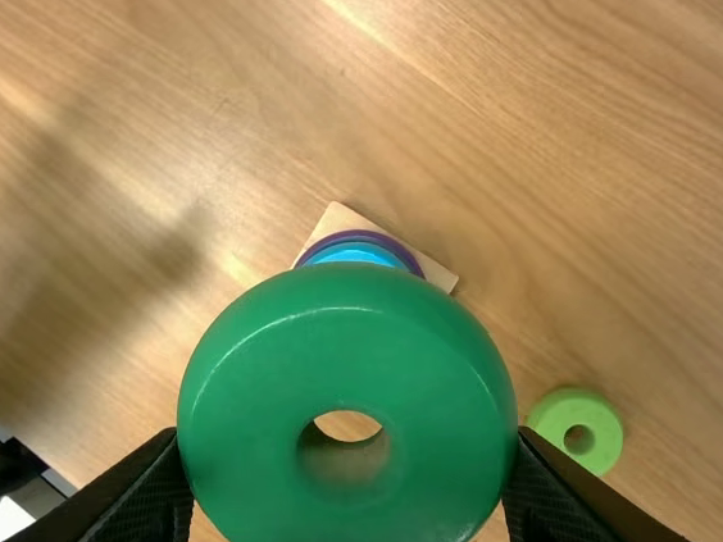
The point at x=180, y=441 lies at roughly 8.4 centimeters from the camera.
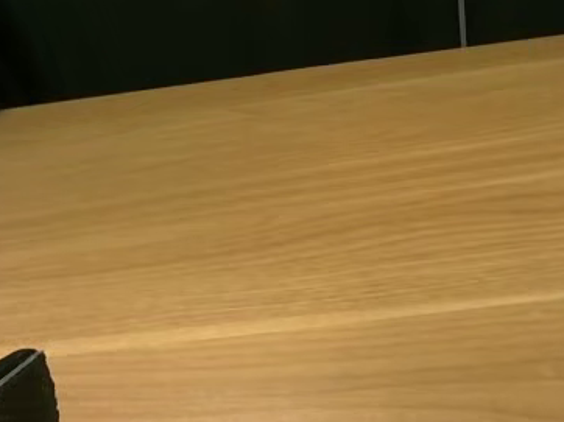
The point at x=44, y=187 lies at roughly 49.5 centimeters from the camera.
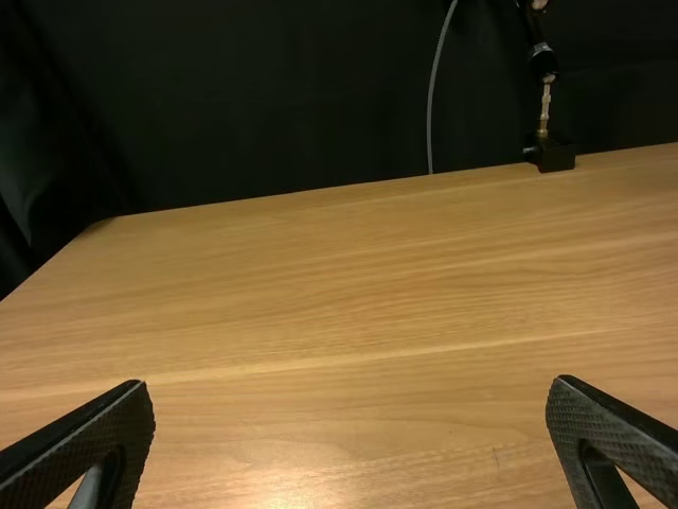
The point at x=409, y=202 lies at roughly 53.4 centimeters from the camera.
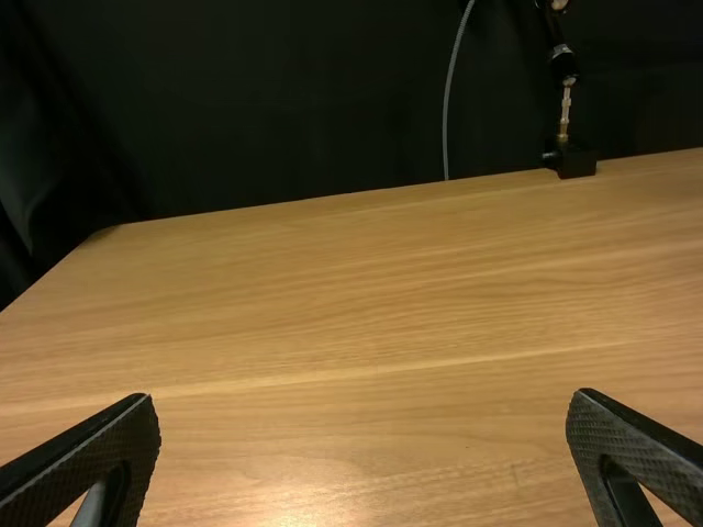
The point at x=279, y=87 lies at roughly 62.1 centimeters from the camera.
